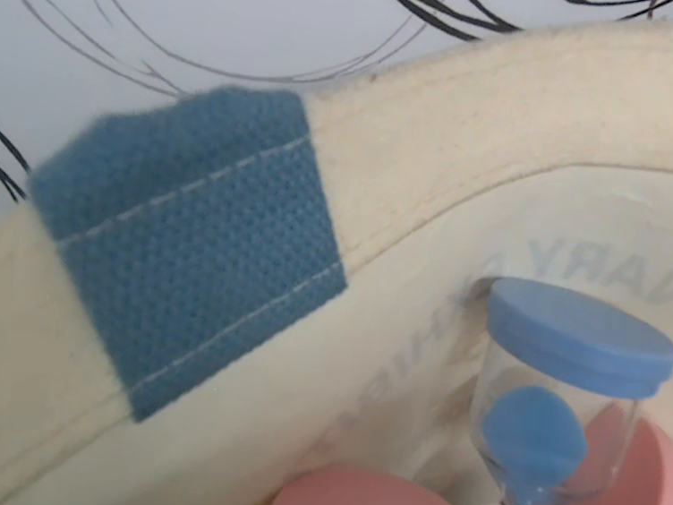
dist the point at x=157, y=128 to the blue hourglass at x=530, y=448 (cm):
11.2
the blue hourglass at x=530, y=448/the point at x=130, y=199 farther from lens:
blue hourglass at x=530, y=448
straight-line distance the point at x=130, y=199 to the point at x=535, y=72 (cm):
7.6
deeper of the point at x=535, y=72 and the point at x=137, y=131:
point at x=535, y=72
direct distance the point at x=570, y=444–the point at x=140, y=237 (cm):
11.4
